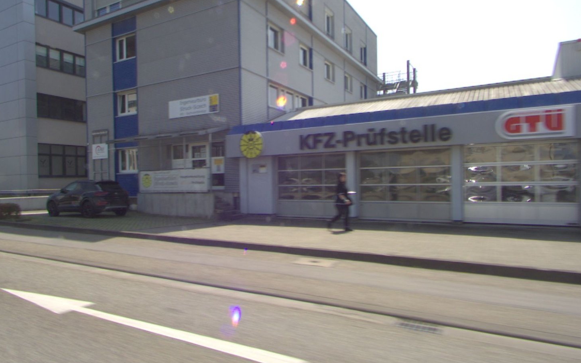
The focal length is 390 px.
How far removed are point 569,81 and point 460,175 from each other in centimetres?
647

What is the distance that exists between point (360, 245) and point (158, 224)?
740cm

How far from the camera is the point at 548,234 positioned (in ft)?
37.9

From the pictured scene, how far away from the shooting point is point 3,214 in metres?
13.0

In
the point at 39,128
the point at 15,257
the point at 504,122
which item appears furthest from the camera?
the point at 39,128

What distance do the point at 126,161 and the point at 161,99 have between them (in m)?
4.08

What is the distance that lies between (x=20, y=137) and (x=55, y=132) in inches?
90.1

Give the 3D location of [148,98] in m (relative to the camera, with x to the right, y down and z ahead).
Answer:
(-7.20, -4.03, 19.36)

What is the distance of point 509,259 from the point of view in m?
7.55

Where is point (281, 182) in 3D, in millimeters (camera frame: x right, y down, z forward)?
(-459, 43, 19749)

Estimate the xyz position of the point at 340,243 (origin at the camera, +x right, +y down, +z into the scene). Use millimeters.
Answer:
(1135, 1389, 9345)

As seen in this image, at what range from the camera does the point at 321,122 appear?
15.0m

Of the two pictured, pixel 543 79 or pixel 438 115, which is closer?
pixel 438 115

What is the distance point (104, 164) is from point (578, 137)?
20.4m

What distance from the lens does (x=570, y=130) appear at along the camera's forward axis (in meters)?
11.5

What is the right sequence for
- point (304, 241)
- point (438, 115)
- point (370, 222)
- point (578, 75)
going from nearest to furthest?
point (304, 241), point (438, 115), point (370, 222), point (578, 75)

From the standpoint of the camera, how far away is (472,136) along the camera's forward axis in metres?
12.7

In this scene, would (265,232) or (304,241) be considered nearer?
(304,241)

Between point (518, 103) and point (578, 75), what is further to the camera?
point (578, 75)

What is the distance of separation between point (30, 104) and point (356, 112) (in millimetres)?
20923

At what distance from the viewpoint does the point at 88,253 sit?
26.4 feet

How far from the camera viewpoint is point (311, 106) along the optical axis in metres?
23.9

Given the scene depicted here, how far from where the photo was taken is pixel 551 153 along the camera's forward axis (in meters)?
20.7
